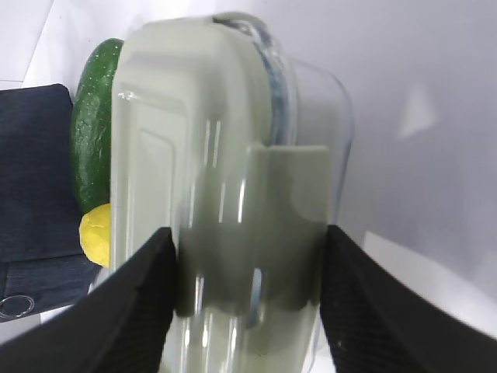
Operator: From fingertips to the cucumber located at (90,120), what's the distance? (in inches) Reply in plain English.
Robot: The gap from the gripper tips to the cucumber located at (90,120) is around 8.2 inches.
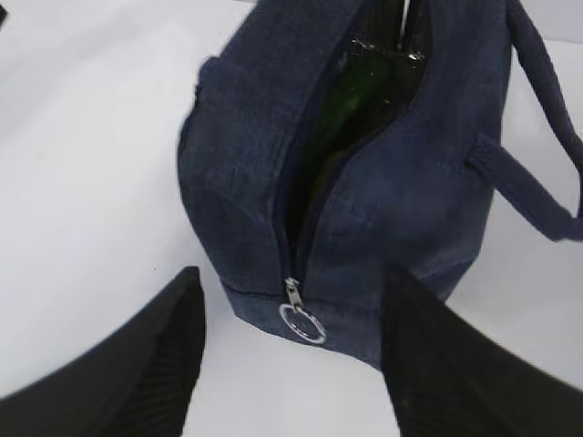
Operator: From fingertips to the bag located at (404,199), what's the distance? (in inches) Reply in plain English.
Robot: The gap from the gripper tips to the bag located at (404,199) is around 3.0 inches.
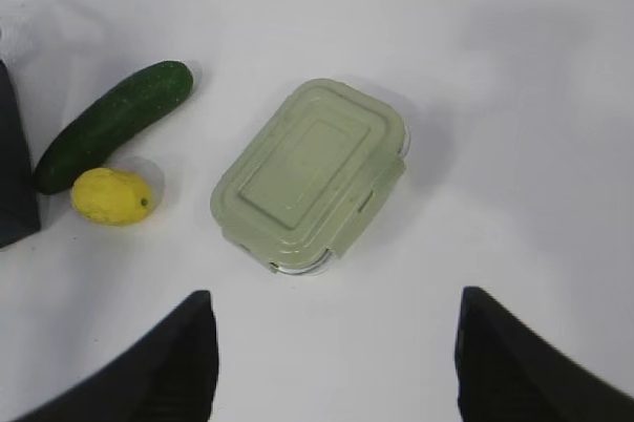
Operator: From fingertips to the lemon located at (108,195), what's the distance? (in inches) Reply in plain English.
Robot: The gap from the gripper tips to the lemon located at (108,195) is around 13.5 inches.
